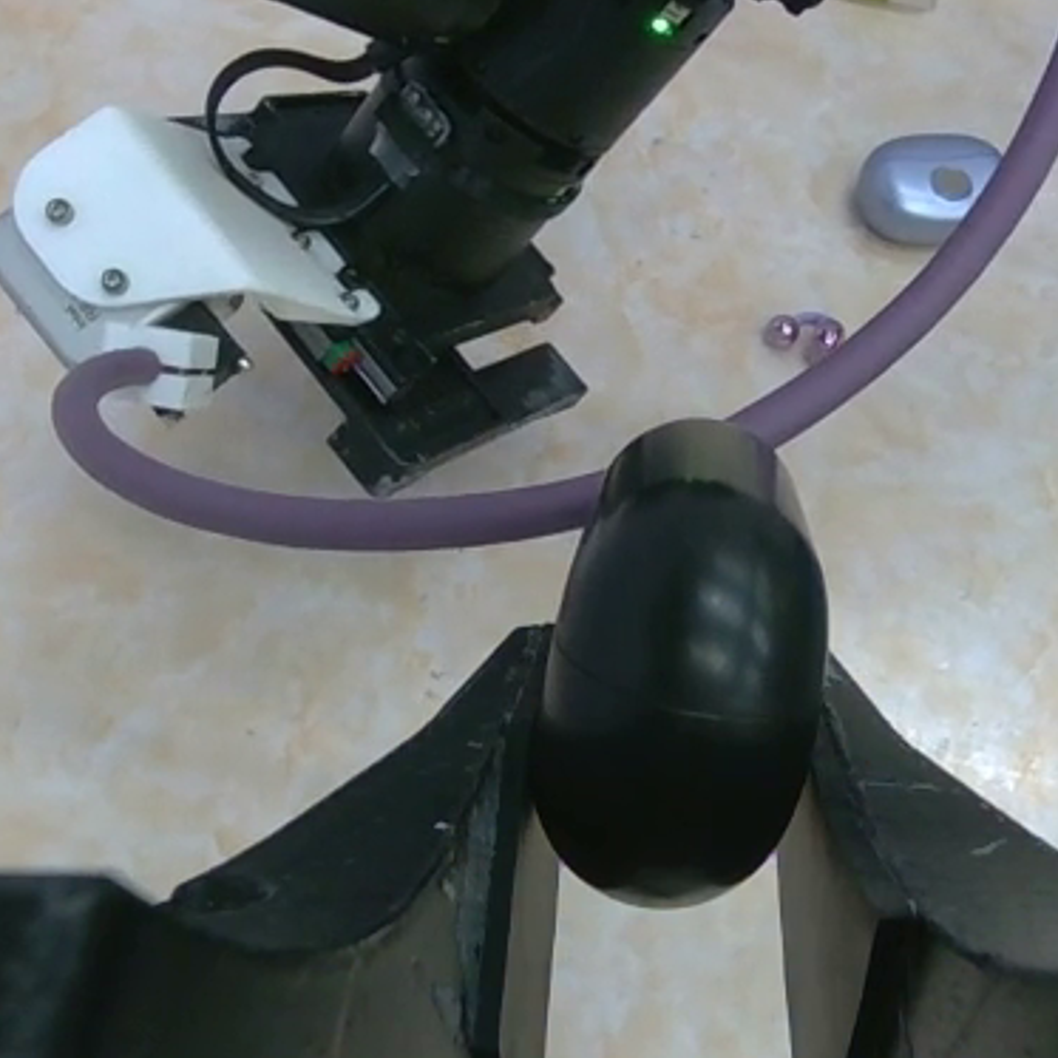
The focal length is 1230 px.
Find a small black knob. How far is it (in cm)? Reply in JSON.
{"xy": [690, 636], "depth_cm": 10.0}
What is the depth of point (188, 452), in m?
0.436
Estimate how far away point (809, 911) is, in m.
0.099
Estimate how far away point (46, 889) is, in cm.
3.5
